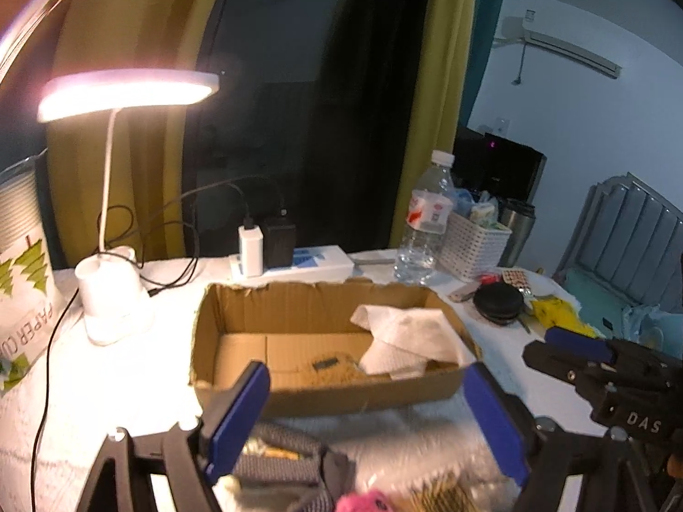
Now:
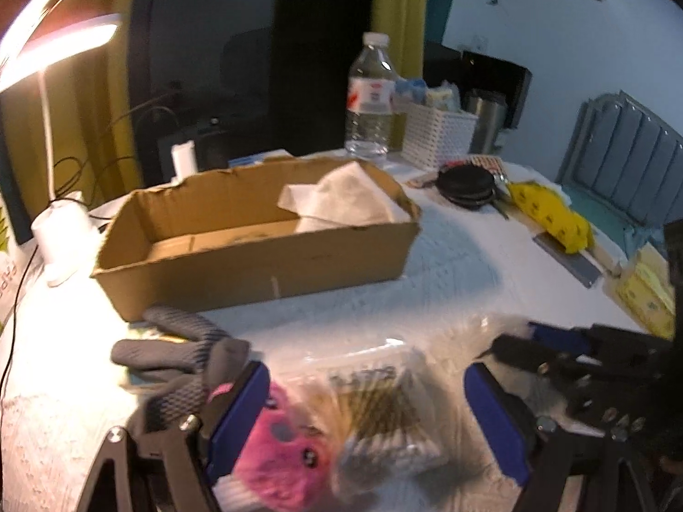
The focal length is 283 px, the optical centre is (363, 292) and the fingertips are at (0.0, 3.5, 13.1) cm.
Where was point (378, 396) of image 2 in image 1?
[442, 494]
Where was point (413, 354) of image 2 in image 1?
[467, 458]
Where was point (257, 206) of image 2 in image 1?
[332, 319]
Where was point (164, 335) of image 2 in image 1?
[273, 449]
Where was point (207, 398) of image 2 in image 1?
[335, 508]
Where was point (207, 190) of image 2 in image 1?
[287, 298]
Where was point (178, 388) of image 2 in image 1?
[311, 503]
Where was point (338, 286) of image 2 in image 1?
[406, 403]
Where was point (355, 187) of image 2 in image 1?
[435, 329]
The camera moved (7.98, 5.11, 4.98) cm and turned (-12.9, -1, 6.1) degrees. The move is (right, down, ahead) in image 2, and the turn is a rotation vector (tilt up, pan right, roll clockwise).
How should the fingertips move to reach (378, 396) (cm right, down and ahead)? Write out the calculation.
Match in image 1: (442, 494)
Lens distortion: too large to triangulate
Depth by eye ≈ 14.4 cm
Right of the camera ≈ 0.8 cm
Down from the camera ≈ 5.6 cm
Offset = (right, down, depth) - fingertips = (0.8, 5.6, 14.4) - (0.0, 3.5, 13.1) = (0.8, 2.1, 1.3) cm
Would closing now pinch that exact spot? no
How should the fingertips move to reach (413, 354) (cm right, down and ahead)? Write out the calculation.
Match in image 1: (467, 458)
Lens distortion: too large to triangulate
Depth by eye ≈ 19.9 cm
Right of the camera ≈ 3.7 cm
Down from the camera ≈ 4.5 cm
Offset = (right, down, depth) - fingertips = (3.7, 4.5, 19.9) - (0.0, 3.5, 13.1) = (3.7, 1.0, 6.8) cm
Would closing now pinch that exact spot? no
